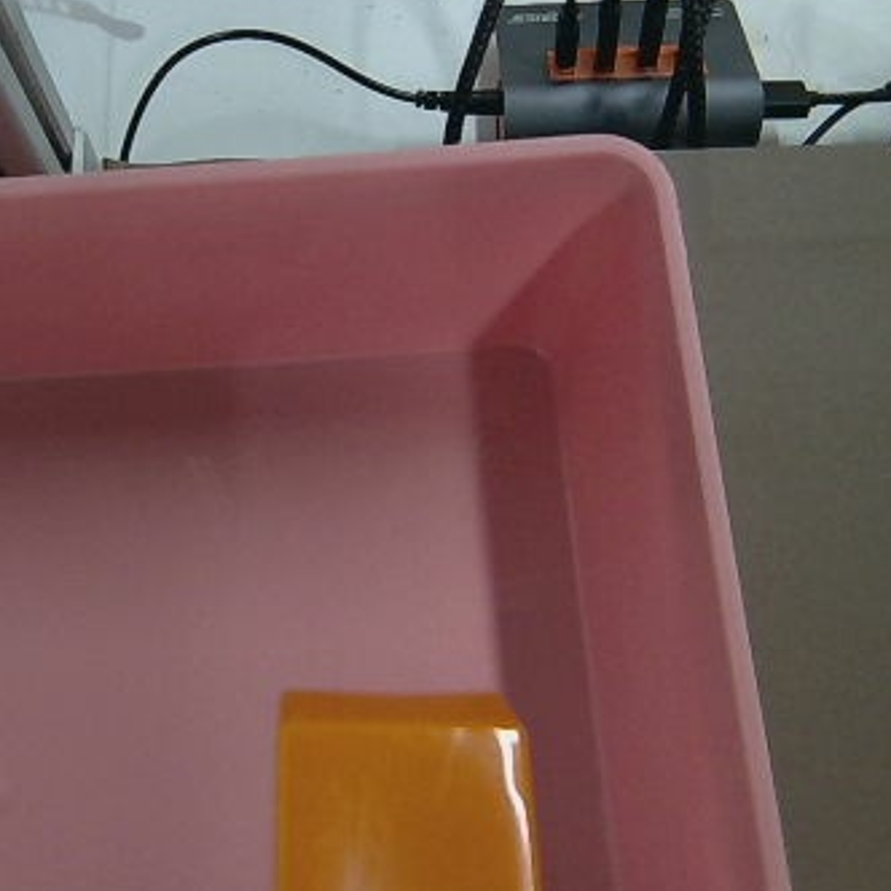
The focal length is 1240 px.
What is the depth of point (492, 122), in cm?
48.6
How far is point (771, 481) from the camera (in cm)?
33.0
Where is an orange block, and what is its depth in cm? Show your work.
Location: (403, 793)
Opposite edges: (280, 842), (535, 842)
Size in the image = 535 - 280 = 255 px
Actual size ~ 2.8 cm
Depth = focal length * actual size / size in the image = 1240 * 2.8 / 255 = 13.6 cm
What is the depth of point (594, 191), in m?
0.27
